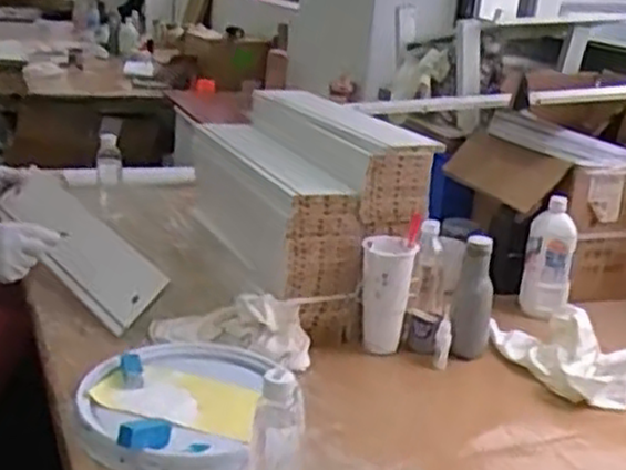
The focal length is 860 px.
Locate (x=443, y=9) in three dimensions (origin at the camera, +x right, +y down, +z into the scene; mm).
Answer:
(408, -703, 2665)

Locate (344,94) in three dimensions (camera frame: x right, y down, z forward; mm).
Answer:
(98, -444, 2715)

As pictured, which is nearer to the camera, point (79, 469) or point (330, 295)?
point (79, 469)

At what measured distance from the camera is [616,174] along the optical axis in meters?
1.634

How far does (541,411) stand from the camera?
4.177 feet

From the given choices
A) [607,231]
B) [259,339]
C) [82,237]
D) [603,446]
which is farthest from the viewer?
[607,231]

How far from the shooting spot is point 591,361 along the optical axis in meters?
1.336

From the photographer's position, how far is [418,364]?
1.411 m

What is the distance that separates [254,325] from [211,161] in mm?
454

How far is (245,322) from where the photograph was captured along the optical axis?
4.396 ft

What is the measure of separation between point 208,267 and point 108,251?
0.293m

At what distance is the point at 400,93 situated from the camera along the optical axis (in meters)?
2.107

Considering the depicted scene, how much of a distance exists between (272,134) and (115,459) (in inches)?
37.85

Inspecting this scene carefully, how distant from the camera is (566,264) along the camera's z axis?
1568 millimetres

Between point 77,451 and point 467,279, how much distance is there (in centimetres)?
66.0

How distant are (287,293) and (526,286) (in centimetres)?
50.4

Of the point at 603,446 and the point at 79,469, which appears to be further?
the point at 603,446

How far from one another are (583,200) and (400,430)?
68.0 centimetres

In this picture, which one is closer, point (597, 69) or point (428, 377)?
point (428, 377)

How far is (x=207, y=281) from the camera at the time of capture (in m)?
1.767

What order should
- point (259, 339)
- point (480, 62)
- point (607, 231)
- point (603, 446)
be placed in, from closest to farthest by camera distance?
point (603, 446) → point (259, 339) → point (607, 231) → point (480, 62)

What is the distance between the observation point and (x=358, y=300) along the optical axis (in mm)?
1429

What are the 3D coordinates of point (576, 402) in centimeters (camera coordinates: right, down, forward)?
(39.6, 25.2, 127.8)
